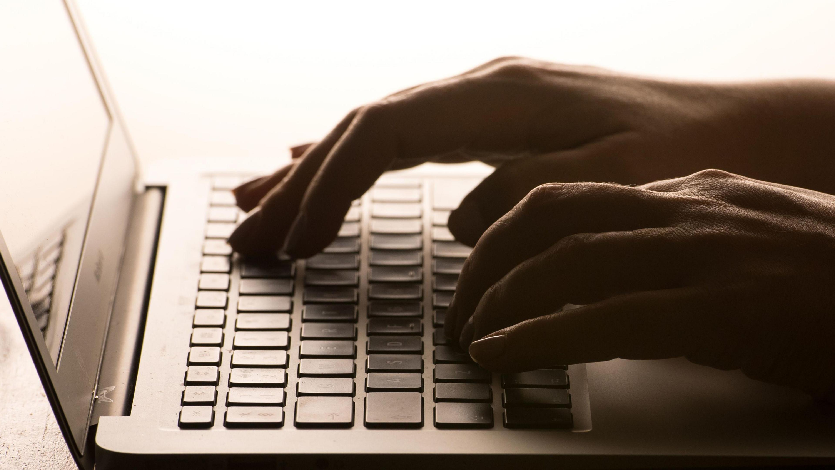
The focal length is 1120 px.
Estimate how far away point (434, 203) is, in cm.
37.4
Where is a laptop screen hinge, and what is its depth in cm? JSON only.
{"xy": [129, 309], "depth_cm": 33.2}
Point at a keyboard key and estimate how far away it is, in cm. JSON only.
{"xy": [538, 418], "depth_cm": 29.3}
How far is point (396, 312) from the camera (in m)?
0.33
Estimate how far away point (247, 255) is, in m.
0.35
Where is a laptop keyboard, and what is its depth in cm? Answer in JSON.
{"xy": [349, 330], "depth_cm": 32.0}
